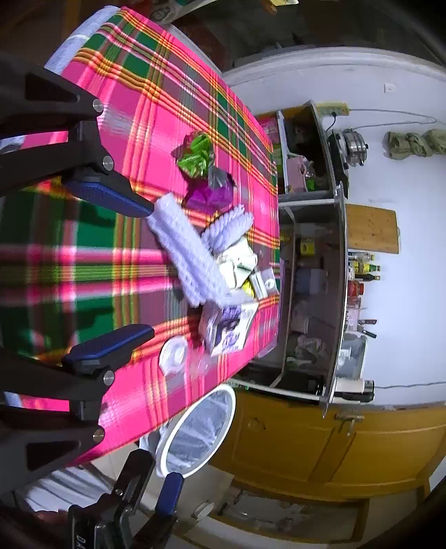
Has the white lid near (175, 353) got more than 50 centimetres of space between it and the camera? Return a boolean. False
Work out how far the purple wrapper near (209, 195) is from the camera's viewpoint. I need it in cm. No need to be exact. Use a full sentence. The purple wrapper near (209, 195) appears at a camera distance of 23 centimetres.
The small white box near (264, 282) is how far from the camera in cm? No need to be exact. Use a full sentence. The camera is separated from the small white box near (264, 282) by 32 centimetres.
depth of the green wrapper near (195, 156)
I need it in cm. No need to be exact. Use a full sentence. The green wrapper near (195, 156) has a depth from the camera of 22 centimetres.
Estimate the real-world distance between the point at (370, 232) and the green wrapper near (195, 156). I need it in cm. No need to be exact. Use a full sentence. A straight line from the point at (370, 232) to the green wrapper near (195, 156) would be 138 centimetres long.
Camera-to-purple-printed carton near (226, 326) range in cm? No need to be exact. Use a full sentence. The purple-printed carton near (226, 326) is at a depth of 23 centimetres.
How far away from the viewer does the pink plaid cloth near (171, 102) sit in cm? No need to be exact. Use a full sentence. The distance between the lens and the pink plaid cloth near (171, 102) is 21 centimetres.
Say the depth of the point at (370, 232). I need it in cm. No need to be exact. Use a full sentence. Relative to the camera, the point at (370, 232) sits at a depth of 106 centimetres.
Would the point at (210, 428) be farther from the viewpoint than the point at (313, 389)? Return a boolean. False
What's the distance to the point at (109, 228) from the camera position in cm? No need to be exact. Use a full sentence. The point at (109, 228) sits 16 centimetres from the camera.
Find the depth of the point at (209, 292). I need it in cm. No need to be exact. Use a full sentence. From the lens, the point at (209, 292) is about 21 centimetres away.
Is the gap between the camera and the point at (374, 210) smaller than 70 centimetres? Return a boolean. False
